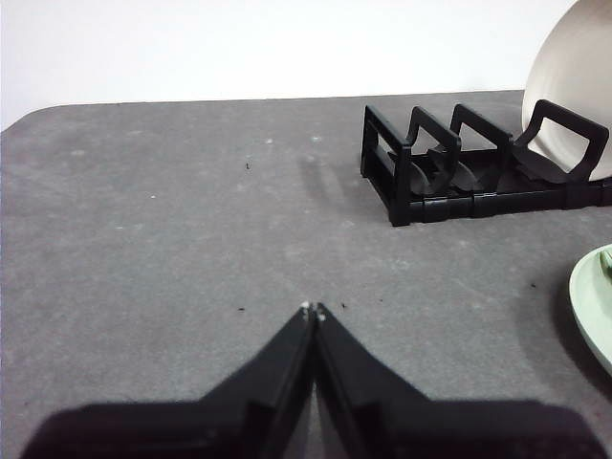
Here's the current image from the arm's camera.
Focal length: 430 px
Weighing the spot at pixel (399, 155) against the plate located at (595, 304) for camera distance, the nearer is the plate located at (595, 304).
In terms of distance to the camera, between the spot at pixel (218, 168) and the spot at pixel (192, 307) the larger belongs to the spot at pixel (218, 168).
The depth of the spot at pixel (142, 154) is 538 millimetres.
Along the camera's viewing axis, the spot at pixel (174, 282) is 333 millimetres out.
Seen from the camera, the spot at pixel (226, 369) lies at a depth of 265 millimetres.
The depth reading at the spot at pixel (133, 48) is 684 millimetres.
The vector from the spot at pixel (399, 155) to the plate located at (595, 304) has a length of 184 millimetres.
